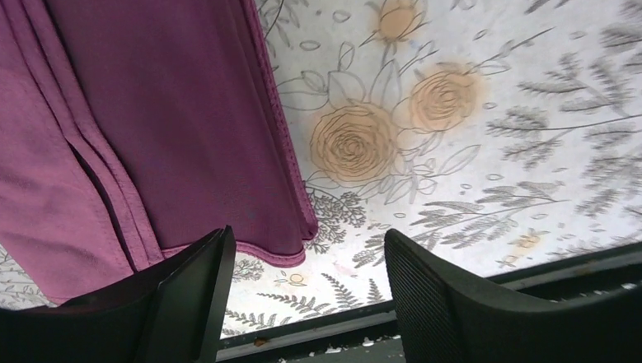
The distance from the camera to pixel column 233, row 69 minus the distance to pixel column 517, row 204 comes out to -4.2 cm.
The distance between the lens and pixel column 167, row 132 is 15.2 cm.
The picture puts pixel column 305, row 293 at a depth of 21.4 cm.
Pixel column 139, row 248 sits 18.3 cm from the camera.
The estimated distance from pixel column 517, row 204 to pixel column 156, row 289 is 16.8 cm.
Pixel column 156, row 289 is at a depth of 7.9 cm.
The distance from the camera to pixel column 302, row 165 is 16.7 cm.
